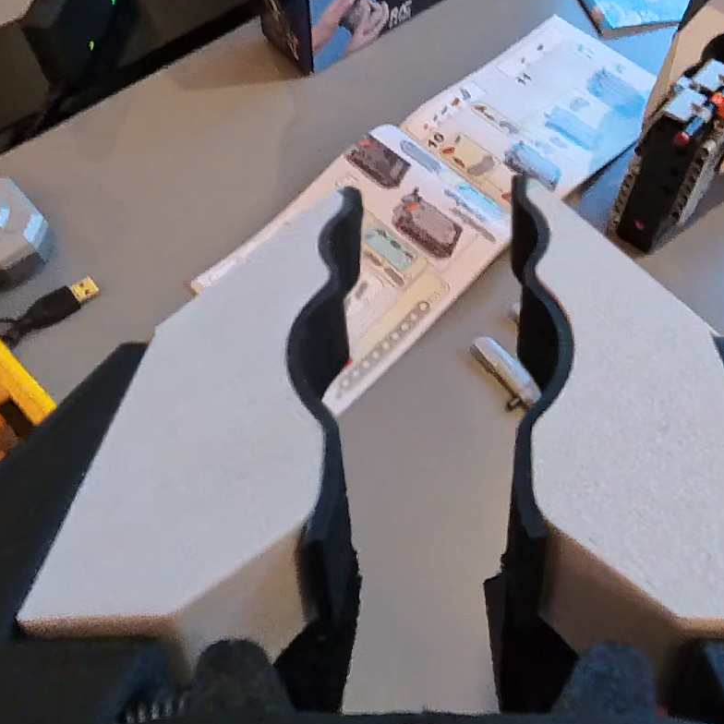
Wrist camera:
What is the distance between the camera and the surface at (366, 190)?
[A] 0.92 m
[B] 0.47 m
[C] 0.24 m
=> B
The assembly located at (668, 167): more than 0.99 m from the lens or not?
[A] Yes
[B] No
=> B
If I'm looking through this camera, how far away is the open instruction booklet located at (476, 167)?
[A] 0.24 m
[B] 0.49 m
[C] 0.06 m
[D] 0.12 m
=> B
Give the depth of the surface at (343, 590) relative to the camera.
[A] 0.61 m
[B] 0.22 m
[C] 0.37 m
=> C
